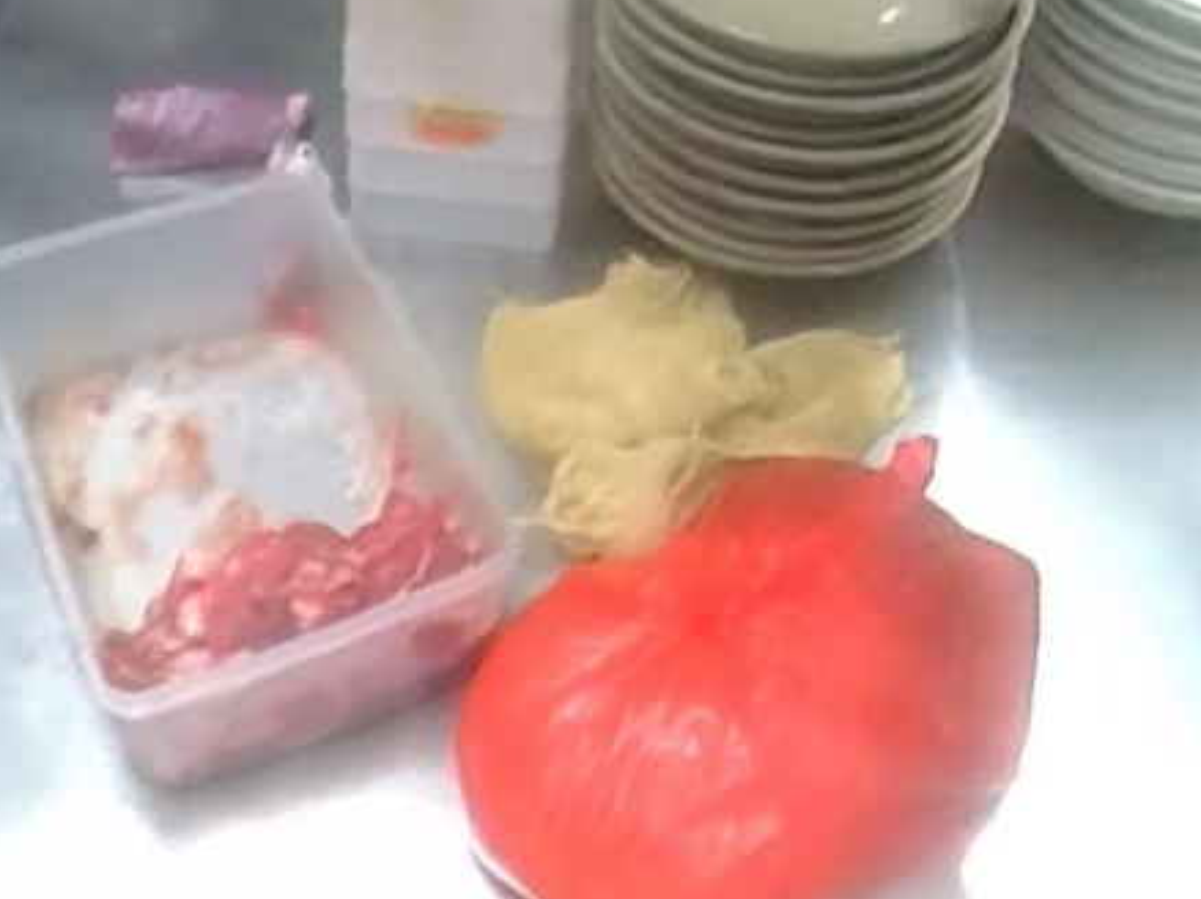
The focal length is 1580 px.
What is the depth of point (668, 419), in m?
0.746
